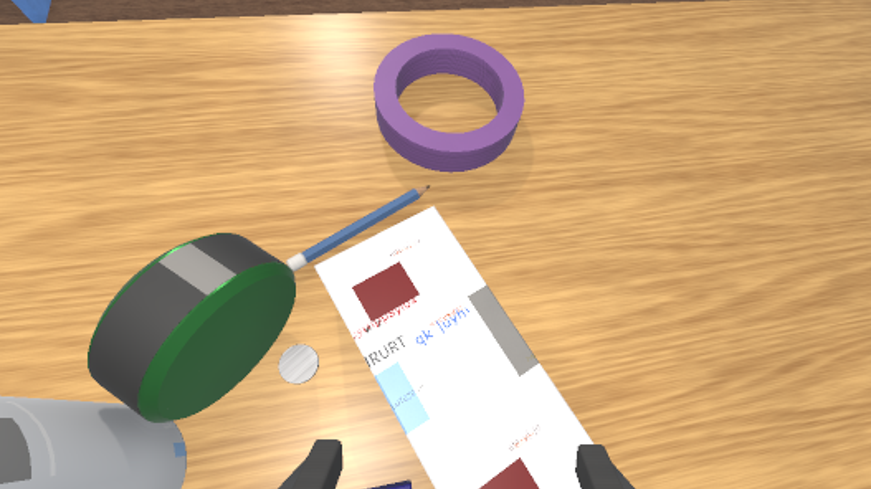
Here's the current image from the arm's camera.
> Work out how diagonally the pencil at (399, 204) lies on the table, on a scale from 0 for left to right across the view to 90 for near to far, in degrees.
Roughly 35°.
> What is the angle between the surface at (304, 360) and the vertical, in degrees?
Roughly 90°.
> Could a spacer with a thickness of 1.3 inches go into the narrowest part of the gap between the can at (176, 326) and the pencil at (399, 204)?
No.
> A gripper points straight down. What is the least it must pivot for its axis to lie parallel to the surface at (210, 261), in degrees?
Roughly 58°.
